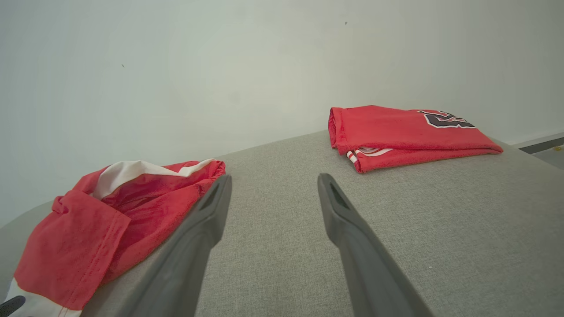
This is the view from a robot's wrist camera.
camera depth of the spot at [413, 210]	23 centimetres
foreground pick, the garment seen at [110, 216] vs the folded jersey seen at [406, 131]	the garment
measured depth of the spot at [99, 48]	52 centimetres
